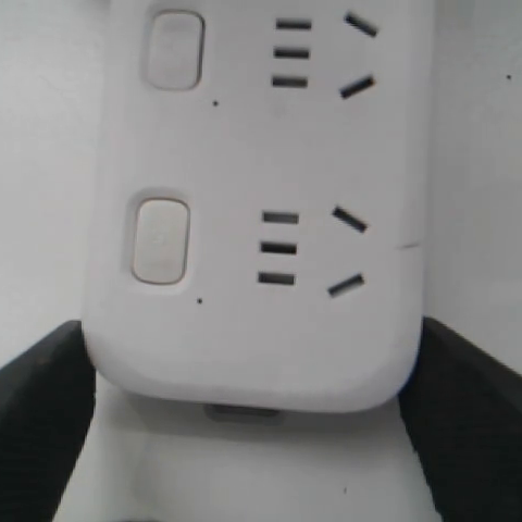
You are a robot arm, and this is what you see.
Prompt: Putting the power strip and the switch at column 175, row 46 in a lunchbox without changing their sideways order in the image, on which side does the power strip end up: right or left?
(1) right
(2) left
Response: 1

Prompt: Imagine arms parked at each side of the frame. Which arm, right or left, would need to stretch less to reach the switch?
(1) left
(2) right
Response: 1

